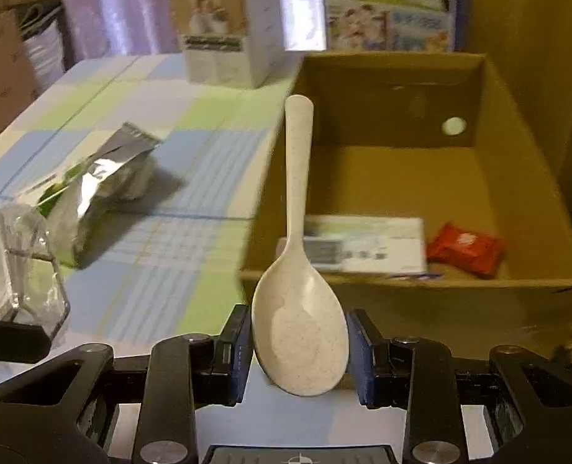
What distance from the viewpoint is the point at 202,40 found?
69.1 centimetres

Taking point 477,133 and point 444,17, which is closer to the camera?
point 477,133

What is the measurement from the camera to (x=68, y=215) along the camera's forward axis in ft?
1.540

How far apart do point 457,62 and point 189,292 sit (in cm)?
37.8

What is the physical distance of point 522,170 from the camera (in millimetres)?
363

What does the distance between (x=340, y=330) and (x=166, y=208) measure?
42.8 cm

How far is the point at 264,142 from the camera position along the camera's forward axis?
1.992 feet

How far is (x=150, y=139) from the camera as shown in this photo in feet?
1.708

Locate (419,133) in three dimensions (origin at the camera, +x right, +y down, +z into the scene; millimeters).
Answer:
(164, -120, 548)

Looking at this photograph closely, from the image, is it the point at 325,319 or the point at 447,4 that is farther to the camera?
the point at 447,4

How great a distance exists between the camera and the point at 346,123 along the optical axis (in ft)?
1.820

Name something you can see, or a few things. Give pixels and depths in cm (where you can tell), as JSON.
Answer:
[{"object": "spoon", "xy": [299, 263]}, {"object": "clear packet", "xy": [18, 268]}, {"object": "table", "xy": [201, 263], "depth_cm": 46.3}, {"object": "silver bag", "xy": [102, 182], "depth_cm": 47.7}, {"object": "flat white packs", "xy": [363, 244], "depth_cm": 41.8}]

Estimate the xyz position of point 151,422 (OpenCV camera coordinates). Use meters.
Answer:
(-0.021, 0.030, 0.067)

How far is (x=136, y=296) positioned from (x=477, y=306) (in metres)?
0.317

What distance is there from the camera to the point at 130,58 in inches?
34.93

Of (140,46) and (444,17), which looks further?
(140,46)

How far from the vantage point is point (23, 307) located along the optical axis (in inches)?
7.18

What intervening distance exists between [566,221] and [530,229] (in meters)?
0.079
